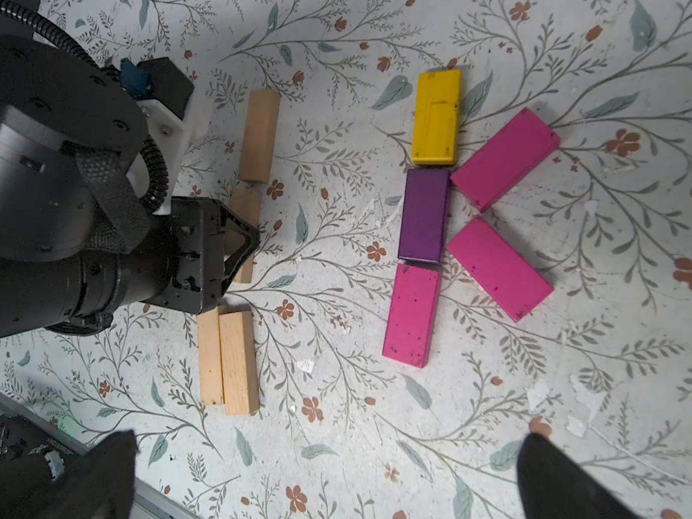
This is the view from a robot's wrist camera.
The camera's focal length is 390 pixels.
**Question:** Which direction, right or left, would you tug the magenta block @ (527, 140) to get it nearer the middle of the image?
**Answer:** Left.

**Question:** If you index the photo as a matrix with rows counted from the top, does the purple block @ (428, 181) sit in a later row than the yellow block @ (439, 86)?
**Answer:** Yes.

